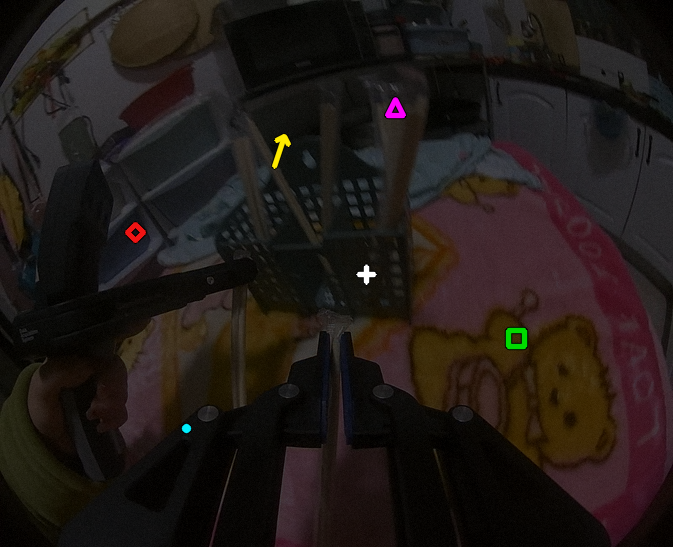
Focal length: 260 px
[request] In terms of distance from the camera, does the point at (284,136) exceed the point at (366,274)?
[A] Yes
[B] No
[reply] [A] Yes
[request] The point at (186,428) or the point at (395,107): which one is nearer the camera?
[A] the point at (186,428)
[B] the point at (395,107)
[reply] [A] the point at (186,428)
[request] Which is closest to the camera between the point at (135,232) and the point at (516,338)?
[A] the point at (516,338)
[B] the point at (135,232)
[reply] [A] the point at (516,338)
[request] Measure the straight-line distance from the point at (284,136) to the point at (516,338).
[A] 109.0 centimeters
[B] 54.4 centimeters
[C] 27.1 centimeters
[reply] [A] 109.0 centimeters
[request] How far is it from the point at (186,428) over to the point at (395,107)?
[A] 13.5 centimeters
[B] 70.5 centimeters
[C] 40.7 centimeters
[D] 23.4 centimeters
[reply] [D] 23.4 centimeters
